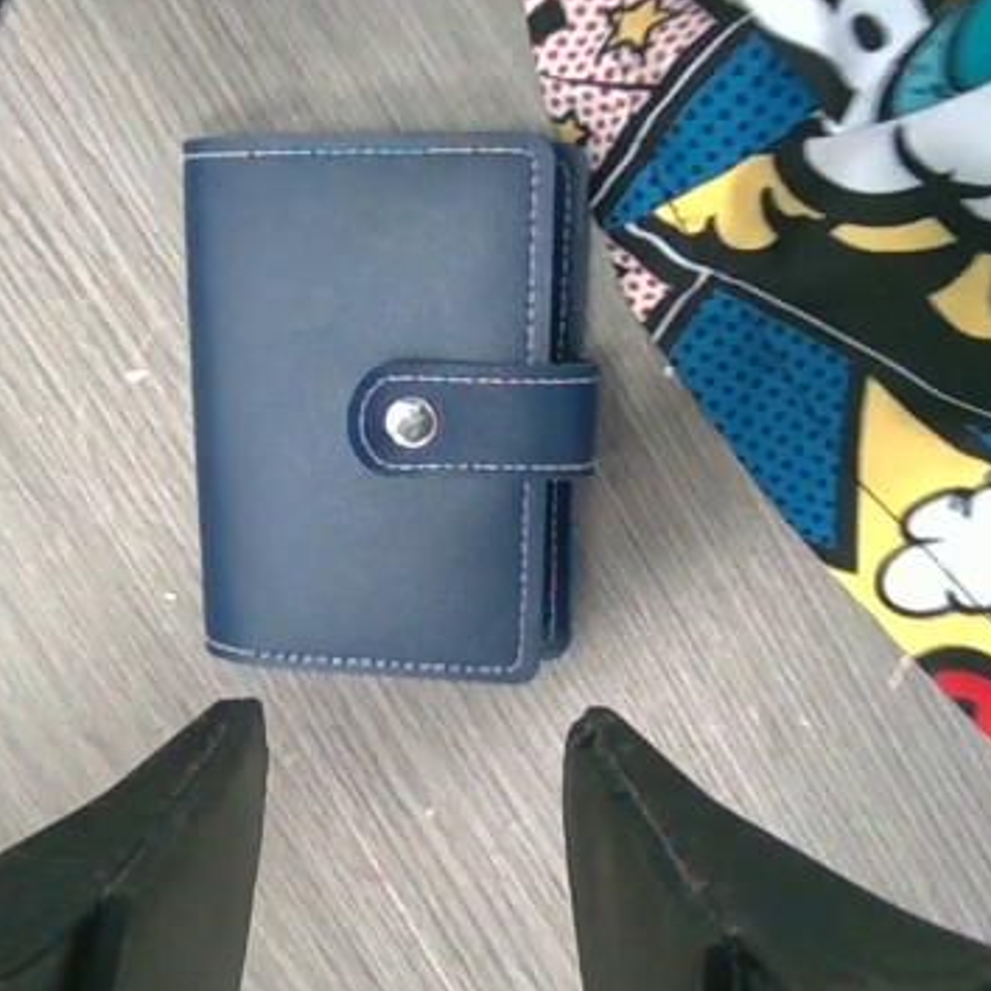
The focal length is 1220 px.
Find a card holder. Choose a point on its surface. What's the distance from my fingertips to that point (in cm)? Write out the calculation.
Where the fingertips would meet: at (406, 731), depth ≈ 14.9 cm
Card holder: at (390, 379), depth ≈ 22.7 cm
Forward = object depth - fingertip depth = 22.7 - 14.9 = 7.8 cm
Right of the fingertips ≈ -0.5 cm
Down from the fingertips ≈ -5.6 cm
Distance = √(forward² + right² + down²) = √(7.8² + (-0.5)² + (-5.6)²) = 9.6 cm
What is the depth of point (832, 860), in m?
0.262
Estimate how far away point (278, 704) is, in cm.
27.6
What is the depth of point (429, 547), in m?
0.237
